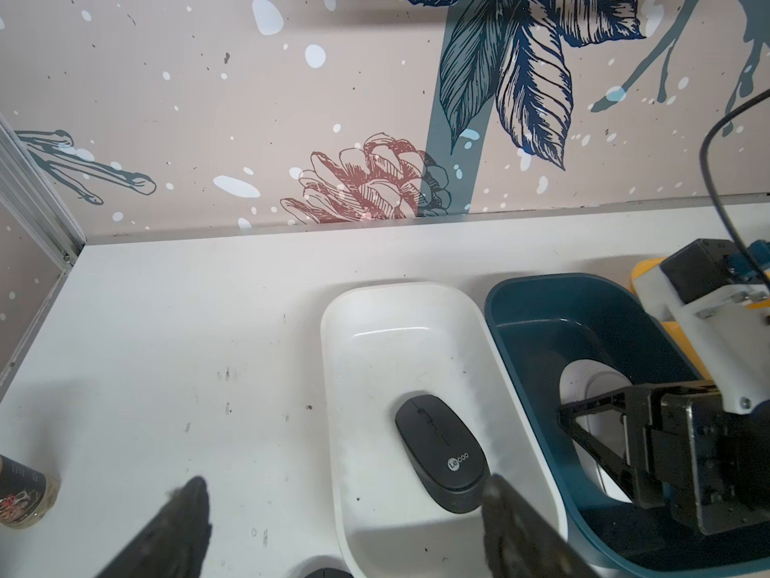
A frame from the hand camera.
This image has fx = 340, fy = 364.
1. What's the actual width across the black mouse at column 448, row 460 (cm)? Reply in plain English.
Edge to edge, the black mouse at column 448, row 460 spans 5.8cm.
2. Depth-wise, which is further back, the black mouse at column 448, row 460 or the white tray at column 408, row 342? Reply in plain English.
Checking the black mouse at column 448, row 460 against the white tray at column 408, row 342, the farther from the camera turns out to be the white tray.
